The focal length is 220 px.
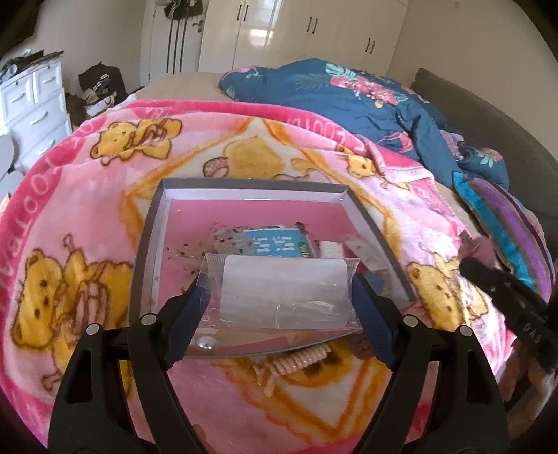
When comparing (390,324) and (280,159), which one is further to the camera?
(280,159)

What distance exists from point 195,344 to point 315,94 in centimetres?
62.8

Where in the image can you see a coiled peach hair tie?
(299,359)

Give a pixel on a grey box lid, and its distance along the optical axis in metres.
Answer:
(150,223), 0.221 metres

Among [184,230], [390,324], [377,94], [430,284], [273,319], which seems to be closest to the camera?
[390,324]

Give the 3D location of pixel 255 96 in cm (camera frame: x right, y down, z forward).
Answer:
(-7.8, -41.2, 61.2)

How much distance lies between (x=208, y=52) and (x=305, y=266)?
8.838 ft

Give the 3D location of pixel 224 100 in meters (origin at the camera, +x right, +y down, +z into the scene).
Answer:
(-0.216, -0.490, 0.741)

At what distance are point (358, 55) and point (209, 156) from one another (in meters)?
2.77

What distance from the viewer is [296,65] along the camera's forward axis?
60.4cm

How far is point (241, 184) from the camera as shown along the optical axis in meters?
0.31

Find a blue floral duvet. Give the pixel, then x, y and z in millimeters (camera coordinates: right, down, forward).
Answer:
(348, 94), at (202, -372, 518)

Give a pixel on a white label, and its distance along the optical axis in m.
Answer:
[284,290], 0.106 m

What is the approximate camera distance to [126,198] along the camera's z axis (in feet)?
0.88

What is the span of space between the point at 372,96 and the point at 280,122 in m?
0.30

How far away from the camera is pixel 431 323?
230mm

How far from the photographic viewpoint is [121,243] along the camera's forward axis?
21.9cm

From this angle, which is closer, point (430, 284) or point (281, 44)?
point (430, 284)

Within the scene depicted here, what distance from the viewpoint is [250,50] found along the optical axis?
6.081ft

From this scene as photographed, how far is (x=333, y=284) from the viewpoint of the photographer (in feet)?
0.36

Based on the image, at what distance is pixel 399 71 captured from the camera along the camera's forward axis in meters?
1.95
